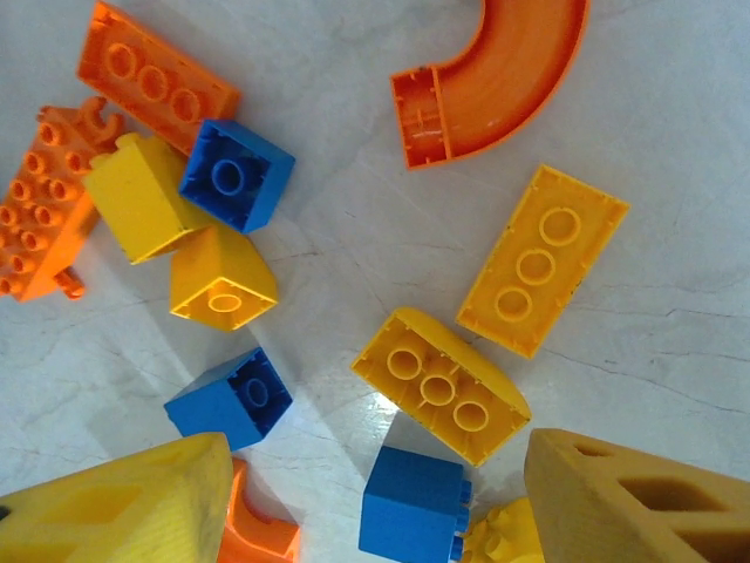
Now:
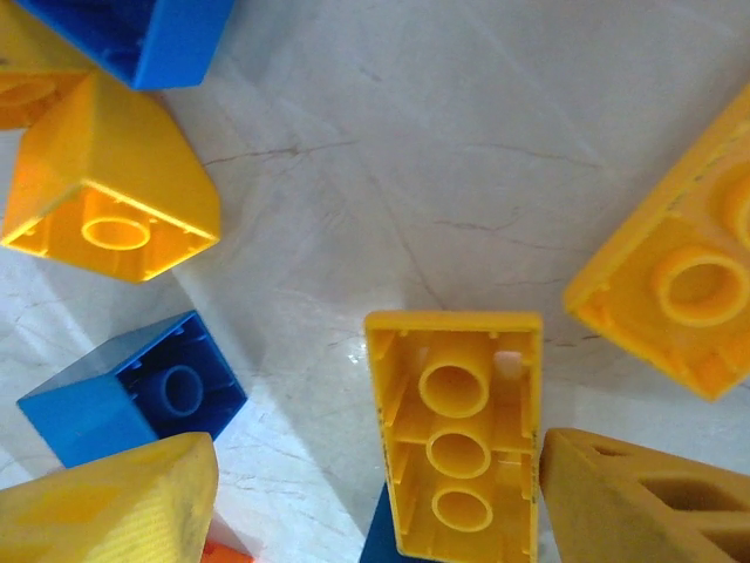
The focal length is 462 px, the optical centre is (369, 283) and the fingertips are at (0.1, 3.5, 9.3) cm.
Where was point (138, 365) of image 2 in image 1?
[235, 375]
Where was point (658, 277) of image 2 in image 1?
[492, 300]
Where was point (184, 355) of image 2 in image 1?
[256, 373]
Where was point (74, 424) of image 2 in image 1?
[198, 414]
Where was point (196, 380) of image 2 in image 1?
[263, 387]
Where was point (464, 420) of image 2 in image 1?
[414, 379]
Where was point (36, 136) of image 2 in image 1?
[182, 257]
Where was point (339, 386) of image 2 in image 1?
[349, 384]
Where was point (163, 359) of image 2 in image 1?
[246, 374]
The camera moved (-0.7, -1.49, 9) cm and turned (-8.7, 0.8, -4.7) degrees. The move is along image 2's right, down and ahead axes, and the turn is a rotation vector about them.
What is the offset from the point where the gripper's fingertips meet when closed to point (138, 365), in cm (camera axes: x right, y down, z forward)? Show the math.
Match in image 1: (235, 375)
Lens distortion: small
Corrected for the turn = (235, 375) rotated by (8.7, -0.8, 4.7) degrees = (226, 293)
Parallax in x = 226 − 138 = 88 px
Pixels from centre = 226 − 369 = -143 px
Depth = (focal length × move right − pixels from centre × move ahead) ÷ parallax = (462 × (-0.7) − (-143) × 9) ÷ 88 = (-323.4 − (-1287)) ÷ 88 = 963.6 ÷ 88 = 11.0 cm
Right of the camera = (x − centre x) × depth ÷ focal length = (138 − 369) × 11.0 ÷ 462 = -5.5 cm
Down from the camera = (y − centre y) × depth ÷ focal length = (365 − 283) × 11.0 ÷ 462 = 2.0 cm
From the fingertips = (right, down, depth) − fingertips = (-5.5, 2.0, 11.0) − (0.1, 3.5, 9.3) = (-5.6, -1.5, 1.7) cm
If I closed now, would that point be between the fingertips? no
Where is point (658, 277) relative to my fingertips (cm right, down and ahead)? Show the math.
Match in image 1: (492, 300)
Lens distortion: small
Corrected for the turn = (492, 300) rotated by (8.7, -0.8, 4.7) degrees = (487, 240)
Parallax in x = 487 − 658 = -171 px
Pixels from centre = 487 − 369 = 118 px
Depth = (focal length × move right − pixels from centre × move ahead) ÷ parallax = (462 × (-0.7) − 118 × 9) ÷ (-171) = (-323.4 − 1062) ÷ (-171) = -1385.4 ÷ (-171) = 8.1 cm
Right of the camera = (x − centre x) × depth ÷ focal length = (658 − 369) × 8.1 ÷ 462 = 5.1 cm
Down from the camera = (y − centre y) × depth ÷ focal length = (277 − 283) × 8.1 ÷ 462 = -0.1 cm
From the fingertips = (right, down, depth) − fingertips = (5.1, -0.1, 8.1) − (0.1, 3.5, 9.3) = (5.0, -3.6, -1.2) cm
If I closed now, would that point be between the fingertips? no
